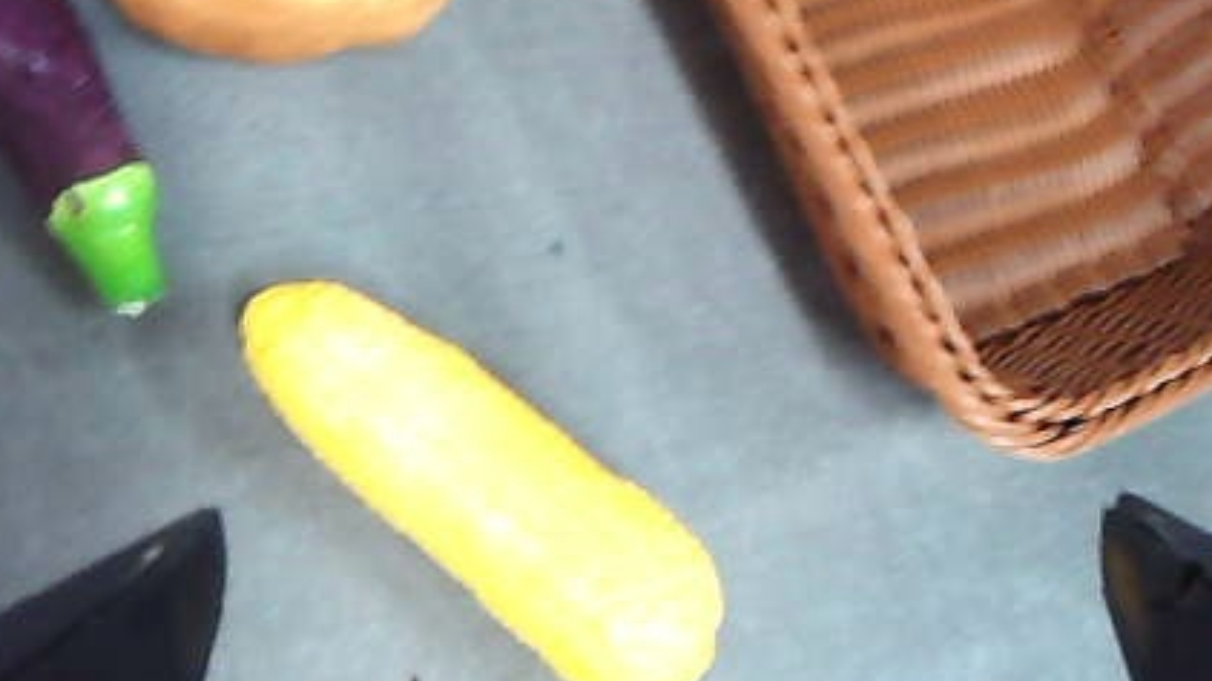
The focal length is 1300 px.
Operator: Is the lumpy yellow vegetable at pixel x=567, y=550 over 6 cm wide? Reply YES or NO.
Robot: NO
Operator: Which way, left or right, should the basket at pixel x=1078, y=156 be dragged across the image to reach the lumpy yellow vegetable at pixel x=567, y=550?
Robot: left
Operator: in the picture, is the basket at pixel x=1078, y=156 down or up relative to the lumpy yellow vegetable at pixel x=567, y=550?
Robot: up
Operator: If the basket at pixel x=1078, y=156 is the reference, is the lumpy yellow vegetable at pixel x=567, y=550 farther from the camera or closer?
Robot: closer
